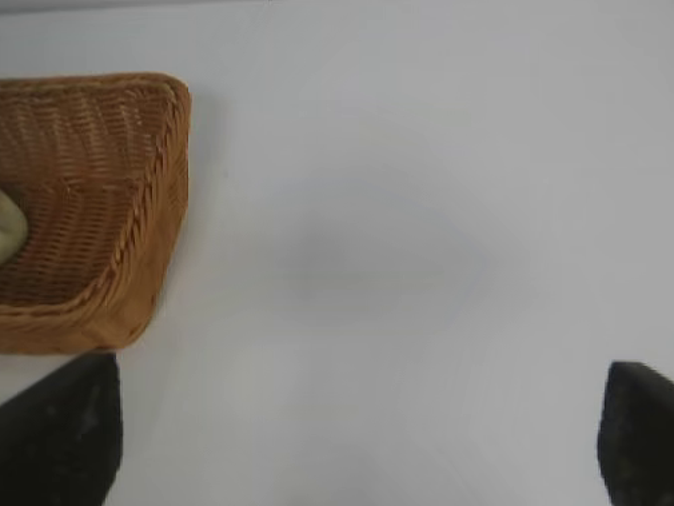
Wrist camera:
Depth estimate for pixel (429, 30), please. I'd estimate 60.4cm.
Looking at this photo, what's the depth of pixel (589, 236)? Roughly 43.4cm.
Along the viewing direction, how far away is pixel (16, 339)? It's 38.5cm away.
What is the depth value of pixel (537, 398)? 36.8cm or so.
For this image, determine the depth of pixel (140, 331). About 42.1cm from the camera.
